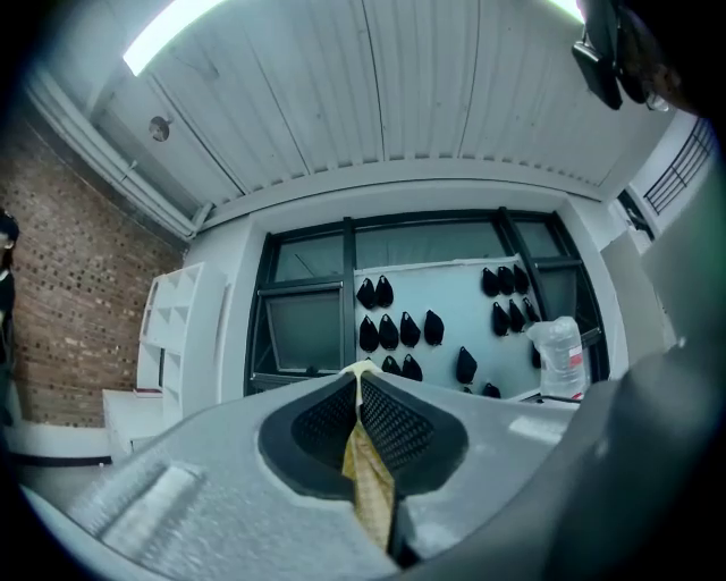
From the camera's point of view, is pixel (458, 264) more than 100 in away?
No.

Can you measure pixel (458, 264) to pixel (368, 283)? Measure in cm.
Just about 84 cm.

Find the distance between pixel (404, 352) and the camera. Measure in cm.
The depth is 124 cm.

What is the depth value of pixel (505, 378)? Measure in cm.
It's about 102 cm away.

